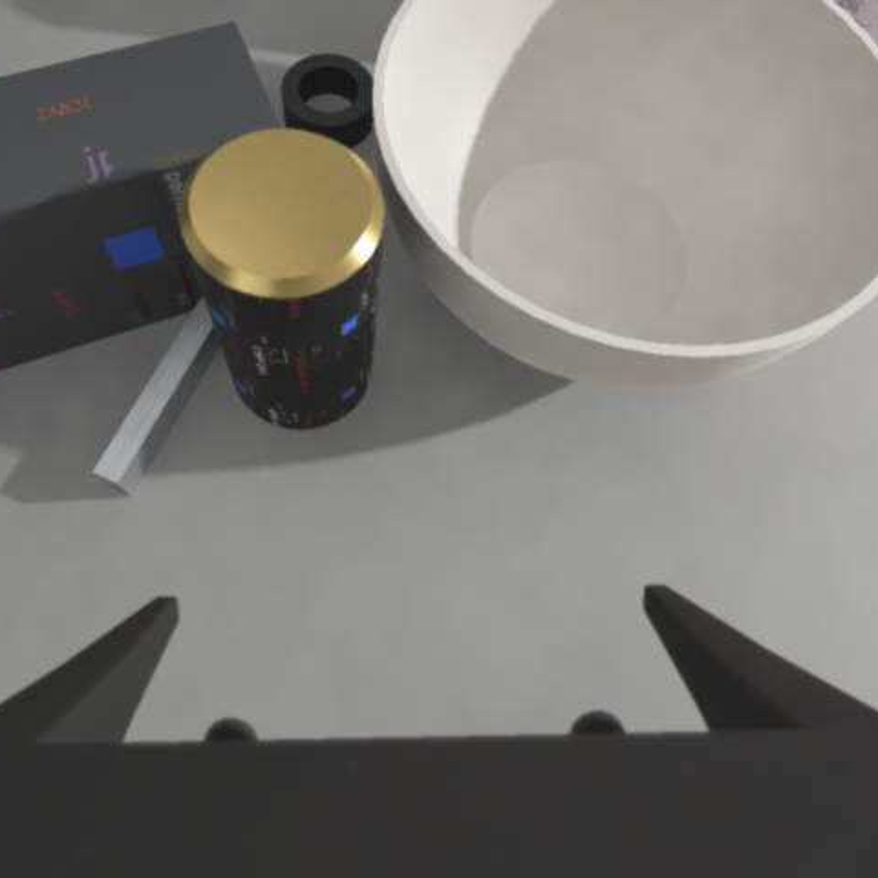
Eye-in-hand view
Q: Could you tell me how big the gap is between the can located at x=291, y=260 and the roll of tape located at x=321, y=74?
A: 10 centimetres.
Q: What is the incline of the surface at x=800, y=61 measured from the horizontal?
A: 81 degrees.
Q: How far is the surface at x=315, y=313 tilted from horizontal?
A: 90 degrees.
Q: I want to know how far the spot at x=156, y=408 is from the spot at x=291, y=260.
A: 12 centimetres.
